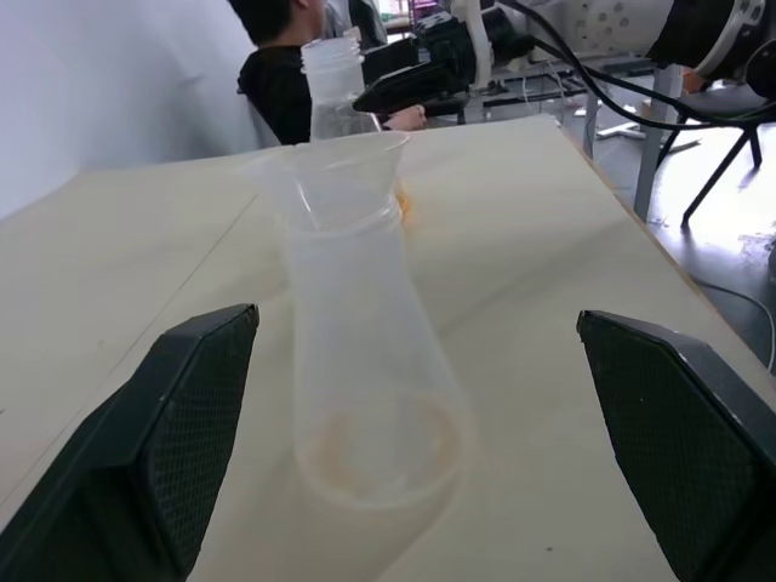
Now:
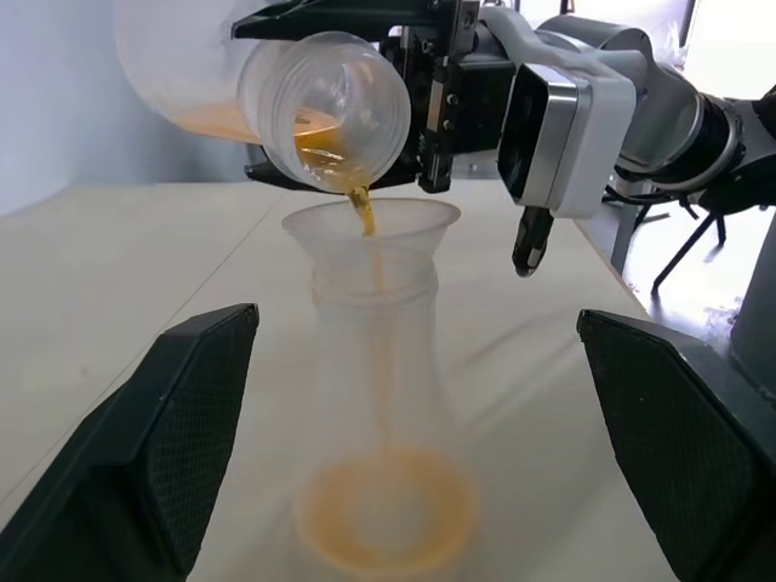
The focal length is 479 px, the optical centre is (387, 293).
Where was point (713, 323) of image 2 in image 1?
[749, 251]
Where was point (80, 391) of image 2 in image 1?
[97, 364]
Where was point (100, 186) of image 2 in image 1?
[108, 170]
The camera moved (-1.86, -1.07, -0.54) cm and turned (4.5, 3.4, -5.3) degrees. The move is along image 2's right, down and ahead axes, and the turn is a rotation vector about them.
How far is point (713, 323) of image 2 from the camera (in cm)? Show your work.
In image 1: (749, 251)
Lens distortion: too large to triangulate
Estimated depth ≈ 129.9 cm
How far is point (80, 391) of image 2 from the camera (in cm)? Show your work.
In image 1: (97, 364)
Lens distortion: small
Without the rotation = (97, 364) rotated by (-4.5, -3.4, 5.3) degrees = (45, 376)
Disparity in x = 45 − 80 = -35 px
Pixels from centre = 45 − 387 = -342 px
Depth = (focal length × move right − pixels from centre × move ahead) / disparity = (479 × (-1.86) − (-342) × (-0.54)) / (-35) = (-890.94 − 184.68) / (-35) = -1075.62 / (-35) = 30.7 cm
